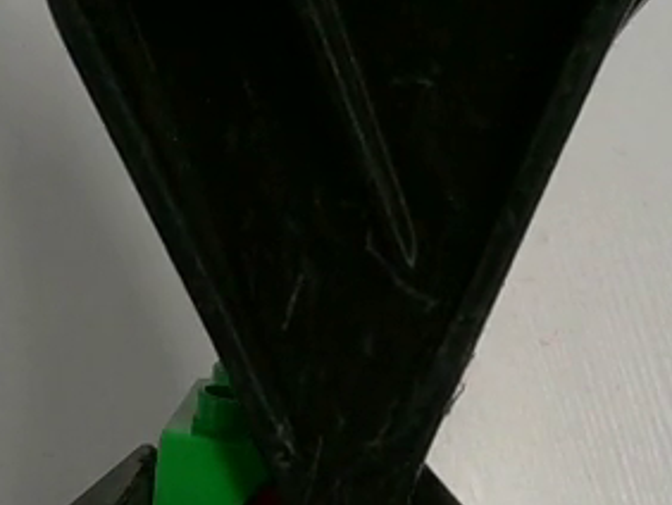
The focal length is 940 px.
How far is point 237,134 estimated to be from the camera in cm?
10.5

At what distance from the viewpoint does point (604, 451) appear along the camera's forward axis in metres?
0.319

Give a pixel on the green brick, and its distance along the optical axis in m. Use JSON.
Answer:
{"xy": [208, 496], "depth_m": 0.119}

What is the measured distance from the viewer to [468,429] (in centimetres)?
31.3

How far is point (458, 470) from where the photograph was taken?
0.307 m

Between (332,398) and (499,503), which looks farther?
(499,503)

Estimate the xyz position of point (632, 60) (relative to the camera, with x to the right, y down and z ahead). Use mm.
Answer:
(120, -77, 392)

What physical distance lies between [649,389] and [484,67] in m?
0.258

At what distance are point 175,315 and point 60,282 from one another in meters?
0.039

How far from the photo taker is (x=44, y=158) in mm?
326

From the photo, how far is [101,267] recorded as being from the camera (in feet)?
1.028

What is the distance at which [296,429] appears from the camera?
10.8 cm

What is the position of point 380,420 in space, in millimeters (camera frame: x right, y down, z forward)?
(5, 19, 107)

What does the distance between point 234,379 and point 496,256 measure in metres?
0.033

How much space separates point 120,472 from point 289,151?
55mm

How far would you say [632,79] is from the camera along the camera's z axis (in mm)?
388
